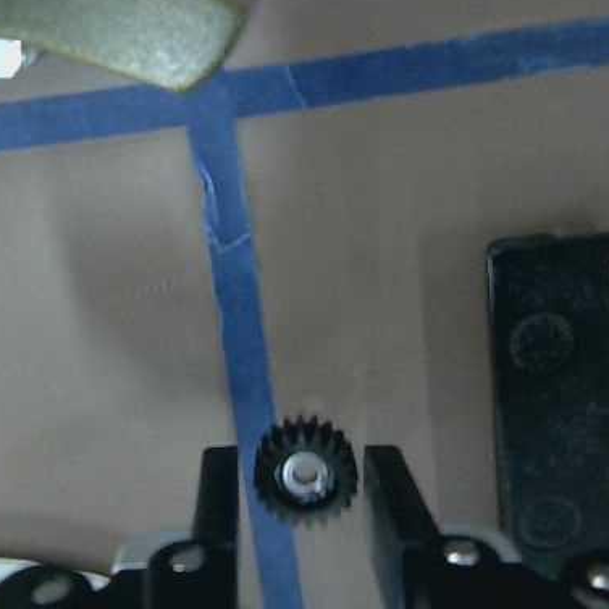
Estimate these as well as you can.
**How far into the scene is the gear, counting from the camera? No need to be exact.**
About 6 inches.

